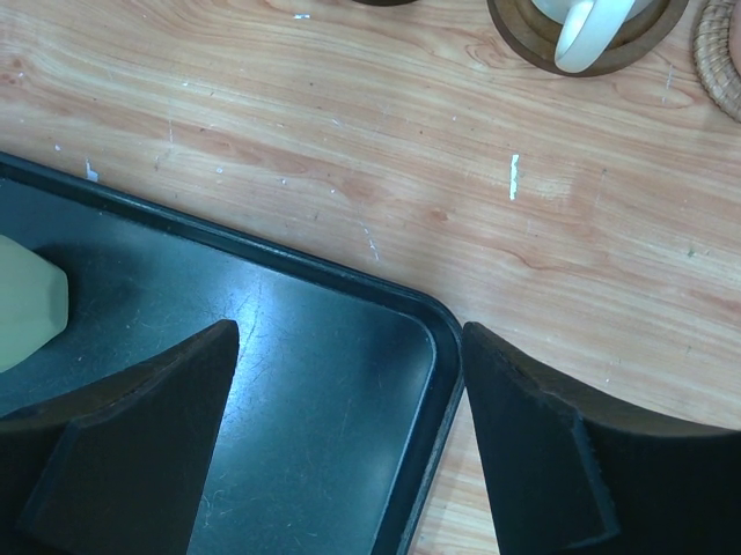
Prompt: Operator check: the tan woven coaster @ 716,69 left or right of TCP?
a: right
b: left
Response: a: right

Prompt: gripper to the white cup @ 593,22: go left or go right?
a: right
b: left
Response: a: right

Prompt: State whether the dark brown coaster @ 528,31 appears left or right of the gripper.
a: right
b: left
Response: a: right

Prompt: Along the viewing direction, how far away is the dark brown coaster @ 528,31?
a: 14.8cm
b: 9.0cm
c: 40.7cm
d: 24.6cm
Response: d: 24.6cm

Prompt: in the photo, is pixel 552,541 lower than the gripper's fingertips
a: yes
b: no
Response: a: yes

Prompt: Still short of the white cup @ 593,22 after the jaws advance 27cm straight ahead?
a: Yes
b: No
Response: b: No

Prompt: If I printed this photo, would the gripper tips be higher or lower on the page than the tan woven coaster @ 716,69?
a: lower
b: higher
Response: a: lower

